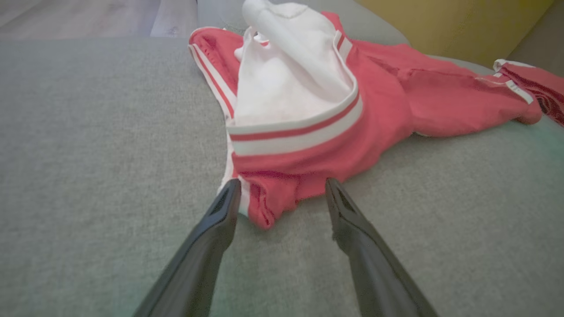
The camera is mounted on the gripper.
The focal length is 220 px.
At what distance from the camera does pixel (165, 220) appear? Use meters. Roughly 0.100 meters from the viewpoint.
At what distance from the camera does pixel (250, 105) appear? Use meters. Roughly 0.116 meters from the viewpoint.
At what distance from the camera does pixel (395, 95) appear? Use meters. Roughly 0.151 meters from the viewpoint.
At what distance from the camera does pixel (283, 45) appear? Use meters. Roughly 0.137 meters from the viewpoint.
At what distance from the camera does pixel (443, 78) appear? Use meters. Roughly 0.220 meters from the viewpoint.
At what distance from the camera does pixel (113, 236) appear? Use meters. Roughly 0.092 meters from the viewpoint.
